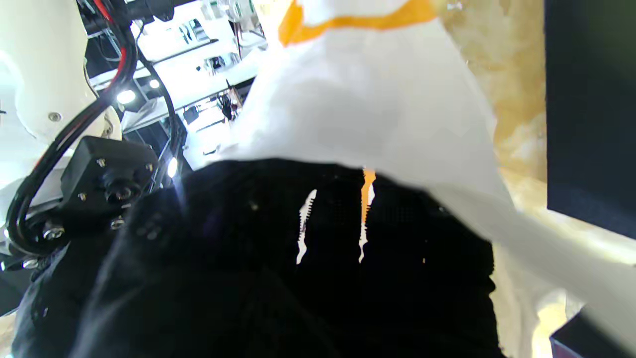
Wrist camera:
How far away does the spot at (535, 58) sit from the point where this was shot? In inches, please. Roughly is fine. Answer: 6 inches
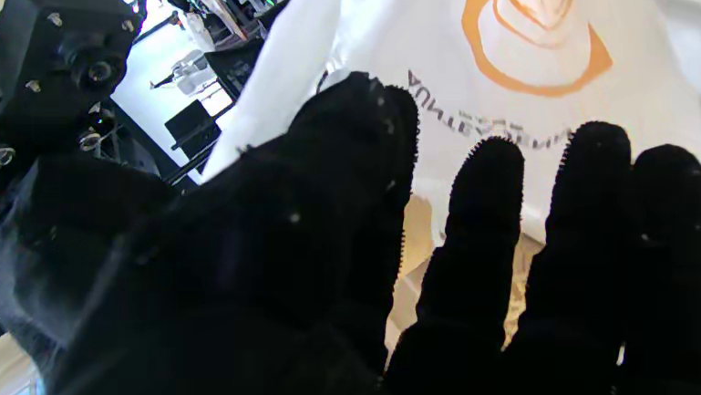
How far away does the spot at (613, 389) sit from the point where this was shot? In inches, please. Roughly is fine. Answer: 4 inches
